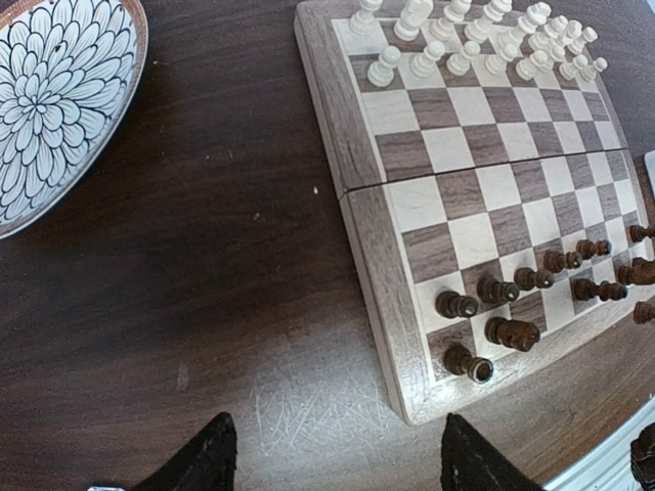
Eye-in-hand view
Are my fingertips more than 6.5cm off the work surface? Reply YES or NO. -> YES
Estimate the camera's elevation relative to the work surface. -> roughly 20.5cm
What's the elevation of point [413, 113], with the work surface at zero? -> roughly 2.6cm
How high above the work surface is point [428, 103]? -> roughly 2.5cm
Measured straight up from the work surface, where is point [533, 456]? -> roughly 0.0cm
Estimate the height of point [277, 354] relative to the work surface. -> roughly 0.0cm
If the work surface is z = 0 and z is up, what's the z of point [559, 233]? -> roughly 2.5cm
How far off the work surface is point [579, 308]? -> roughly 2.5cm
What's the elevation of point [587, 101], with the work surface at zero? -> roughly 2.6cm
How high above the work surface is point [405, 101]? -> roughly 2.5cm
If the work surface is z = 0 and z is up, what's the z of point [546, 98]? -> roughly 2.6cm
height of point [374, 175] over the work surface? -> roughly 2.6cm
